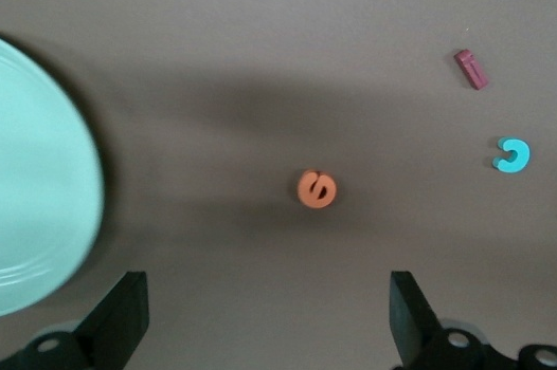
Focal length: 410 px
how far forward along the approach axis is the green plate located at x=28, y=168 relative to the finger tips
(in centimetres) No need to be exact. -> 10 cm
State whether the green plate located at x=28, y=168 appears left or right of the gripper. -> Left
you need to point at the green plate located at x=28, y=168 - up or down in your camera picture? -> Up
